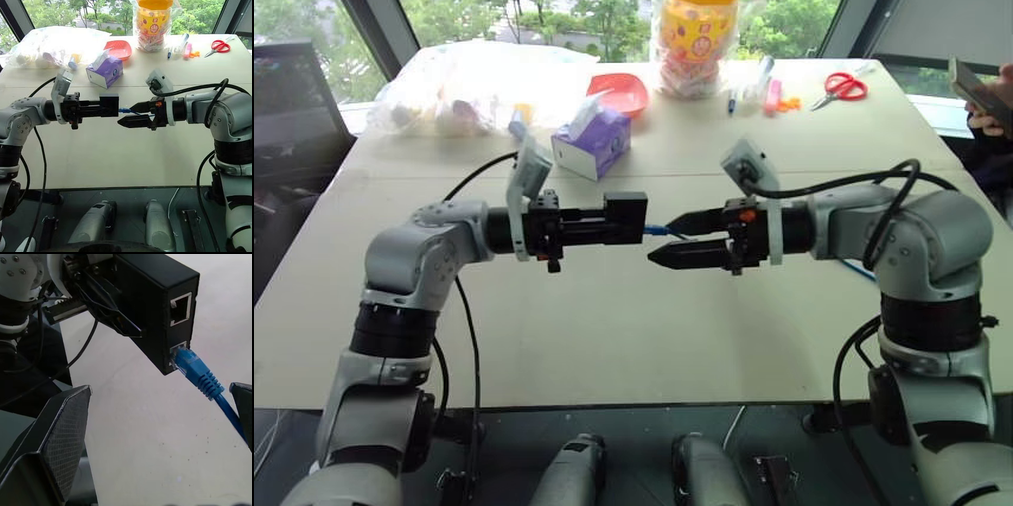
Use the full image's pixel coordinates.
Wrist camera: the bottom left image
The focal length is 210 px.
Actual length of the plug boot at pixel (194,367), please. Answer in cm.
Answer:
roughly 3.5 centimetres
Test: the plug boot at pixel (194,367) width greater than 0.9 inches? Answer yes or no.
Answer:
no
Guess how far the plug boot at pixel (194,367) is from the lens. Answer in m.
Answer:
roughly 0.109 metres
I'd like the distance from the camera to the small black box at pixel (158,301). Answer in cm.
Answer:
roughly 9.8 centimetres
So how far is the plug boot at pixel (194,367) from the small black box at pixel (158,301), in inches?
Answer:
roughly 1.5 inches
